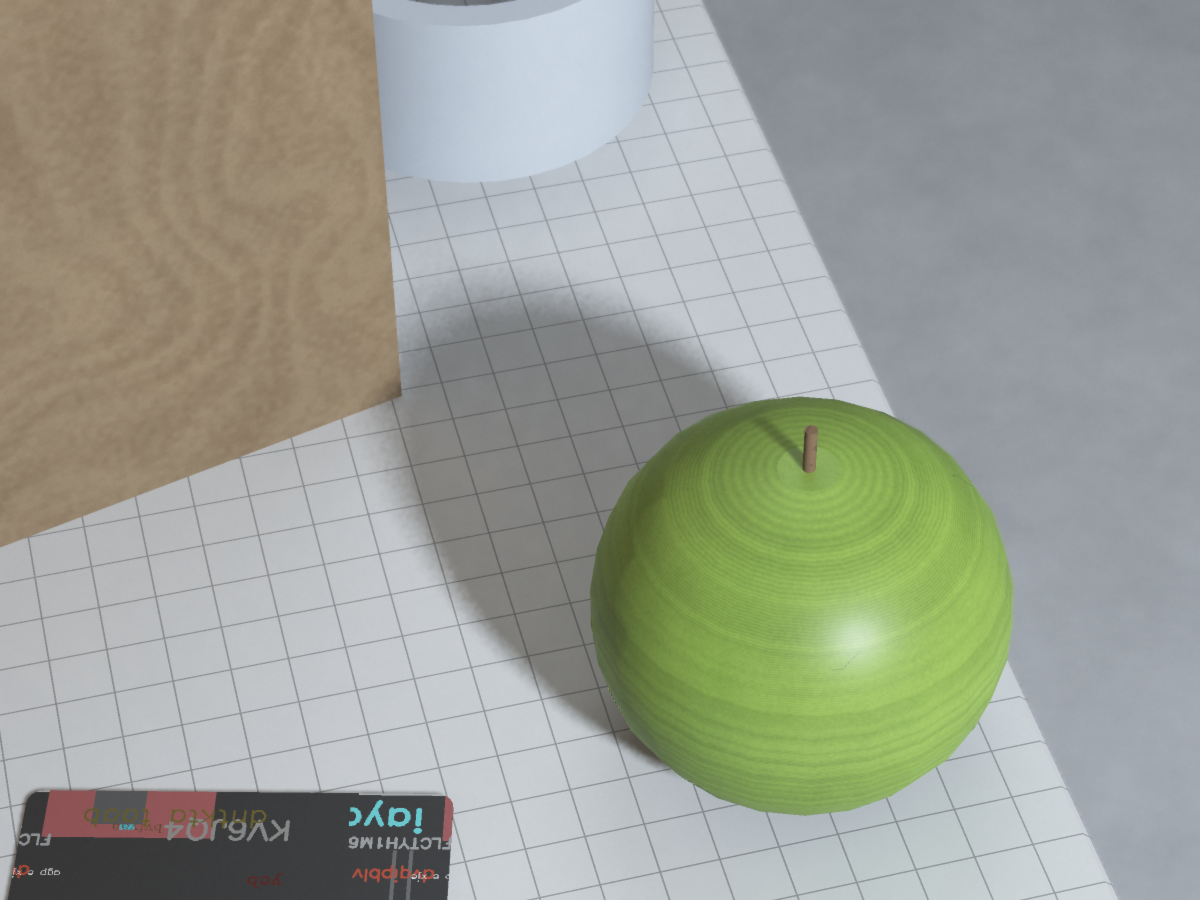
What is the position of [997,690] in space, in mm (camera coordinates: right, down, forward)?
(83, 50, 623)

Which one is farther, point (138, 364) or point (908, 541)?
point (138, 364)

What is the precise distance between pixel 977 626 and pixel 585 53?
21.8 cm

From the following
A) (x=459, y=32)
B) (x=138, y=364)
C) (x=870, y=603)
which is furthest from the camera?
(x=459, y=32)

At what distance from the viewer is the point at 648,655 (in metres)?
0.562

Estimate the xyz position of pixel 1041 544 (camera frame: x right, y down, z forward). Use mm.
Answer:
(237, 51, 1609)

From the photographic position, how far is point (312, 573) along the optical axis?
0.647 meters

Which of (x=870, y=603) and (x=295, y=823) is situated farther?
(x=295, y=823)

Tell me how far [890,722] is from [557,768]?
8.3cm

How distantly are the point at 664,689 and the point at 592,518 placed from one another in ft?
0.333

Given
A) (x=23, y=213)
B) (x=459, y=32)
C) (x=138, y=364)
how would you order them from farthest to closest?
(x=459, y=32) → (x=138, y=364) → (x=23, y=213)

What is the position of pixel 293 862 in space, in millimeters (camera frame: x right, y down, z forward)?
(-61, 81, 592)

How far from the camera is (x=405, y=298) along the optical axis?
709mm

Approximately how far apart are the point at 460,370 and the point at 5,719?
137 millimetres

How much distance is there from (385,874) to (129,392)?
4.89 inches

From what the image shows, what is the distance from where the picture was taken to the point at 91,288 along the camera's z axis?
618mm

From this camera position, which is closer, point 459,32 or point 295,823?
point 295,823

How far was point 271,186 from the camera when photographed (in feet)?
2.049

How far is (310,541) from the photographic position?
65.4cm

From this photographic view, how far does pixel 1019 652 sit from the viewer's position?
1.556 metres

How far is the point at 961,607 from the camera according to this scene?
0.559m

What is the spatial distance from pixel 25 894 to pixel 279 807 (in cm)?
5.3

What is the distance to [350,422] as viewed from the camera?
2.229ft
